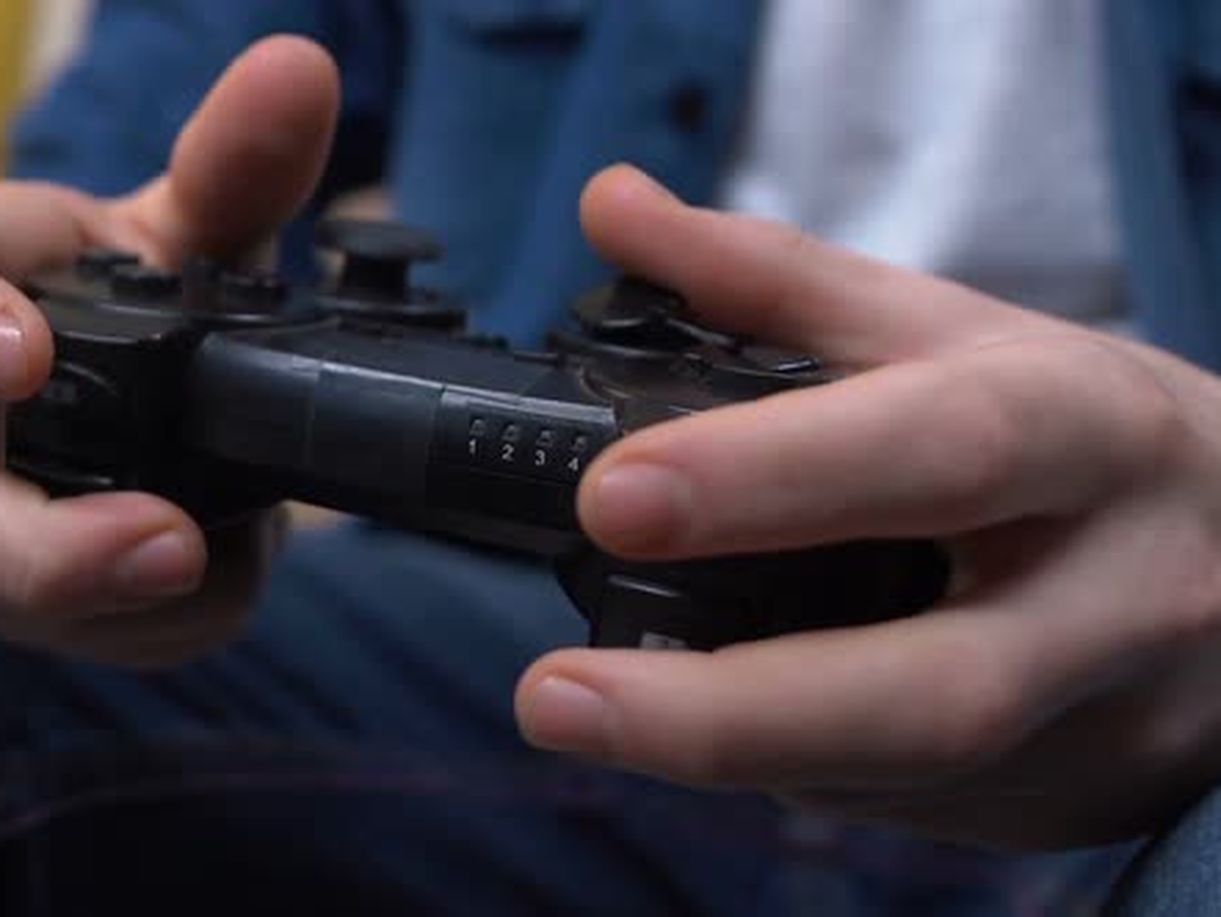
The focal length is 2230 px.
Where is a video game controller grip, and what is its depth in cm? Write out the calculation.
Pixel: (421, 423)
Edge pixels: (56, 341), (943, 556)
Size in the image = √((943 - 56)² + (556 - 341)²) = 913 px
Real size ≈ 13.5 cm
Depth = focal length × real size / size in the image = 2230 × 13.5 / 913 = 33.0 cm
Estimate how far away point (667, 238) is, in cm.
34.4
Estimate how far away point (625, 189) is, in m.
0.343
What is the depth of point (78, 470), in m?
0.339
